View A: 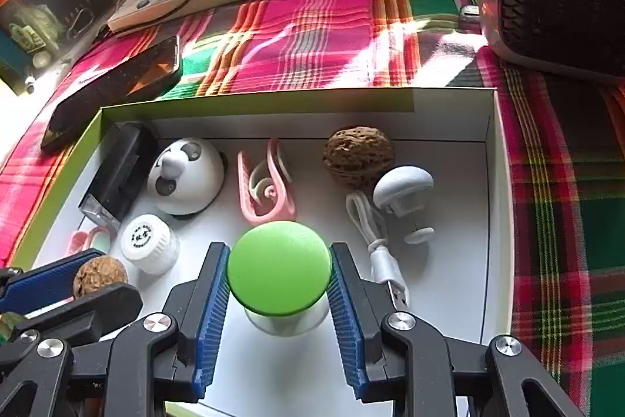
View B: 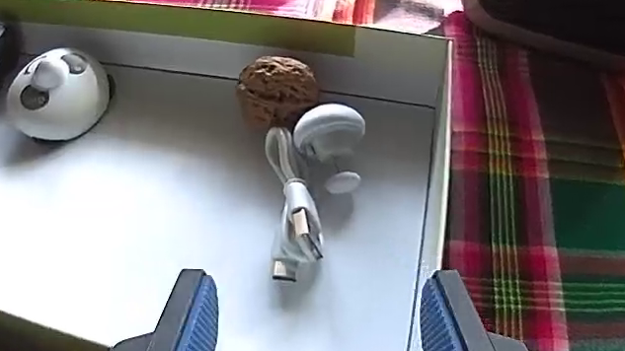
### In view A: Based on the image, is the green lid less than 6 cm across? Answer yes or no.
yes

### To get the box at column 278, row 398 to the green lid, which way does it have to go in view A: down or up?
up

